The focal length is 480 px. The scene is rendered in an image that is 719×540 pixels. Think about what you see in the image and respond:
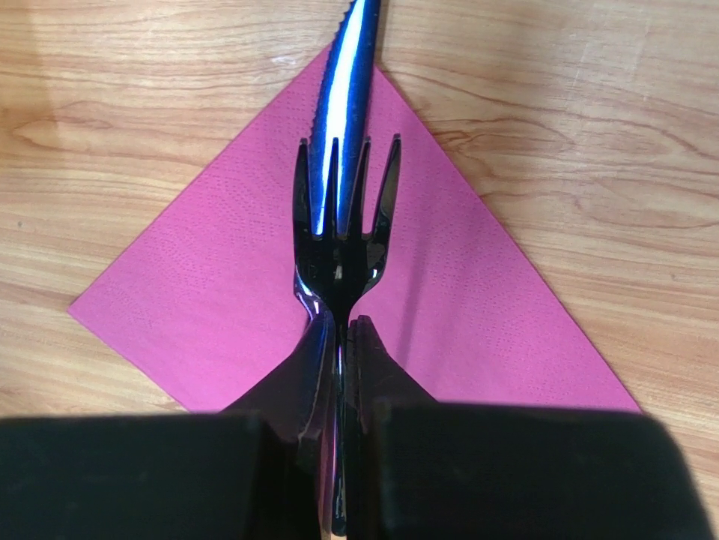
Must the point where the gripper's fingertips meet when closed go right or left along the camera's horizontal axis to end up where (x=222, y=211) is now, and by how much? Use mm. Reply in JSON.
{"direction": "left", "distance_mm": 46}

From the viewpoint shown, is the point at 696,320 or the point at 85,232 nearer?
the point at 696,320

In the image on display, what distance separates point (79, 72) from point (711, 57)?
19.4 centimetres

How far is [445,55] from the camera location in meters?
0.138

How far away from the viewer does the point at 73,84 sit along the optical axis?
6.67 inches

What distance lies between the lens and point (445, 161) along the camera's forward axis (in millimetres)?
155

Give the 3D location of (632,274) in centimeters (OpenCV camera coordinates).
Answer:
(9.0, 0.2, 16.2)

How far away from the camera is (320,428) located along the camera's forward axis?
0.249ft

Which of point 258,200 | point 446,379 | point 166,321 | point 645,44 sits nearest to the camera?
point 645,44

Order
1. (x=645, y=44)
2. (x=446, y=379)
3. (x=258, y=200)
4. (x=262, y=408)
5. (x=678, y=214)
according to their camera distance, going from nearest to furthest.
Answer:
(x=262, y=408) < (x=645, y=44) < (x=678, y=214) < (x=258, y=200) < (x=446, y=379)

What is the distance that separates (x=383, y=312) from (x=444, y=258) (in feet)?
0.118

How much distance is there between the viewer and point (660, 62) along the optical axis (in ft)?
0.419

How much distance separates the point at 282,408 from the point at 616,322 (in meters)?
0.141

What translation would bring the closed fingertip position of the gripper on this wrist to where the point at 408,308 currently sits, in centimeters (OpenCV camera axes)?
(2.6, -0.1, 4.2)

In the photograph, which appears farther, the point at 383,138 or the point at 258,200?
the point at 258,200

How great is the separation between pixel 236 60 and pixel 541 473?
0.502ft

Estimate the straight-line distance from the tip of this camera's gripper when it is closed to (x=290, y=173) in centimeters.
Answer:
5.7

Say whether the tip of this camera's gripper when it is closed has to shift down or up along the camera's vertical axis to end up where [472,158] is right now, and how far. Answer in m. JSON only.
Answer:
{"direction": "up", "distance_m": 0.052}

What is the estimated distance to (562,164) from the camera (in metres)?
0.148

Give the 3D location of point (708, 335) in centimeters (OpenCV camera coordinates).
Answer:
(11.9, 2.2, 16.8)

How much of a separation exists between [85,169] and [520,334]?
18.4 centimetres

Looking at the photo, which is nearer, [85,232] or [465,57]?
[465,57]

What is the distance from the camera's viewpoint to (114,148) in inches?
7.12

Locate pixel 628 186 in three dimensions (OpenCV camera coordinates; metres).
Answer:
(0.080, -0.025, 0.147)

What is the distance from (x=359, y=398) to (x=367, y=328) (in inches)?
1.90

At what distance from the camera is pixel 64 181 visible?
0.196m

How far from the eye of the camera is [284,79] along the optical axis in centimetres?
15.2
